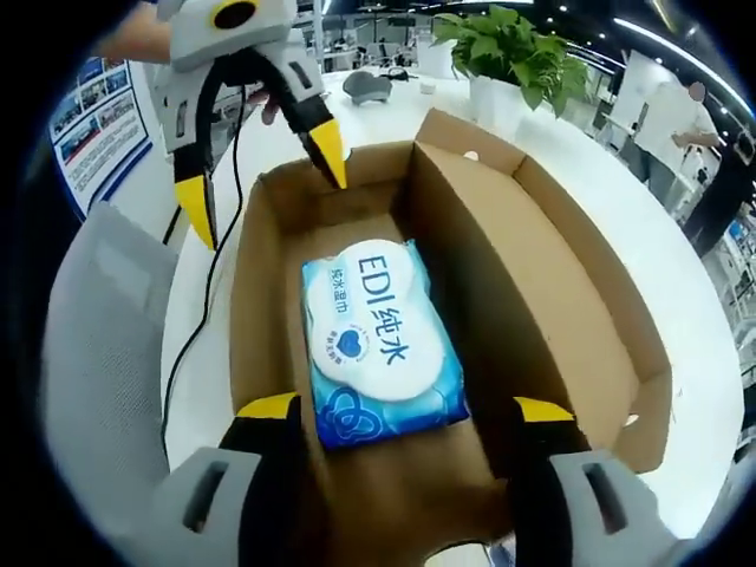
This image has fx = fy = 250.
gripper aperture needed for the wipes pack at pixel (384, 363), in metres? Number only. 0.079
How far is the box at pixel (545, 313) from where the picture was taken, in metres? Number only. 0.118
